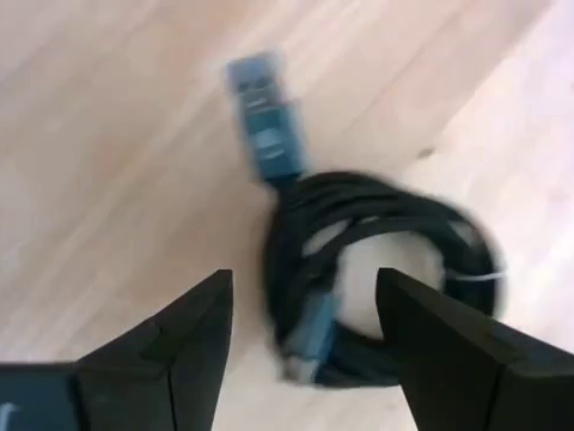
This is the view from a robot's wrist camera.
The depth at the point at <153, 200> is 4.1 inches.
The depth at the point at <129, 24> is 3.8 inches.
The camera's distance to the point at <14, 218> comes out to 3.6 inches.
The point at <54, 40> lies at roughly 3.6 inches from the camera.
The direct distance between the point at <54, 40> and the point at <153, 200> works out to 1.8 inches.
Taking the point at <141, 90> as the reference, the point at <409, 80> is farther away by 1.2 inches.
